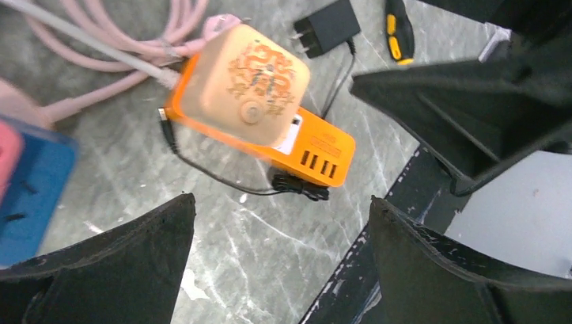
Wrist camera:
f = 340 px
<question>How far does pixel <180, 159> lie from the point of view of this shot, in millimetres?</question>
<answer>Pixel <180, 159> sits 268 mm from the camera.</answer>
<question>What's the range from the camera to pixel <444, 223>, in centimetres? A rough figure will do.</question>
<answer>From the lens, pixel <444, 223> is about 43 cm away.</answer>
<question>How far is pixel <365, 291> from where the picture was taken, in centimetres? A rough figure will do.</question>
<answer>Pixel <365, 291> sits 38 cm from the camera.</answer>
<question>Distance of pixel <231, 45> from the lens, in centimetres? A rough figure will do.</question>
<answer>From the lens, pixel <231, 45> is about 18 cm away.</answer>
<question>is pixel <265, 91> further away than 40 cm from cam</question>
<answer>no</answer>
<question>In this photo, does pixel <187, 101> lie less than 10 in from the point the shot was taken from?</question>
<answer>yes</answer>
